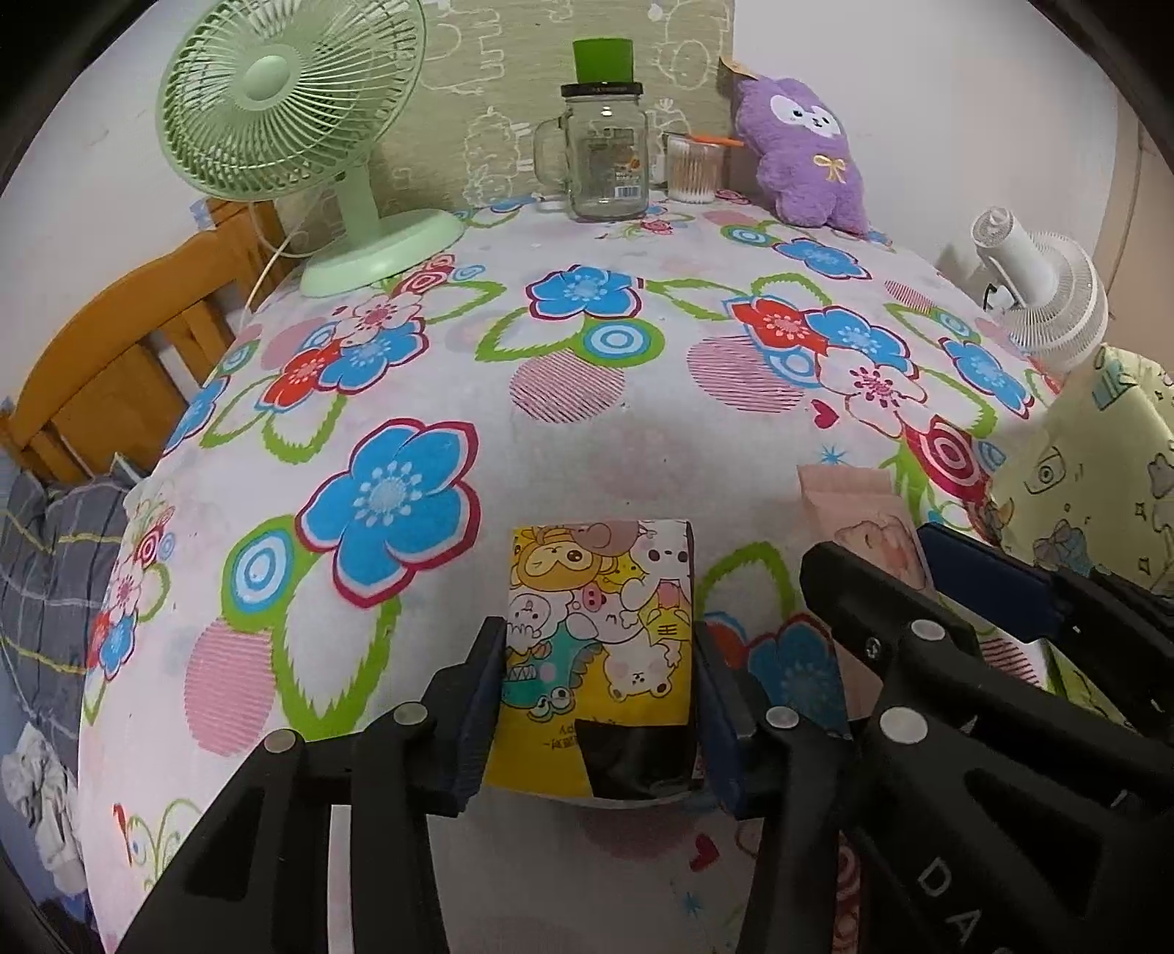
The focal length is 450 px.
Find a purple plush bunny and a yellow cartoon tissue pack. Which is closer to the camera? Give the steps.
Purple plush bunny: pixel (808, 173), depth: about 31.7 cm
Yellow cartoon tissue pack: pixel (601, 597), depth: about 10.9 cm
Comparison: 10.9 < 31.7
Closer: yellow cartoon tissue pack
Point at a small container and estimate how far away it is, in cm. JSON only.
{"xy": [690, 164], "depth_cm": 35.9}
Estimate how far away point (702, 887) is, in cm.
8.6
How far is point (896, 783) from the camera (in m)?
0.035
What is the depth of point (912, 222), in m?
0.472
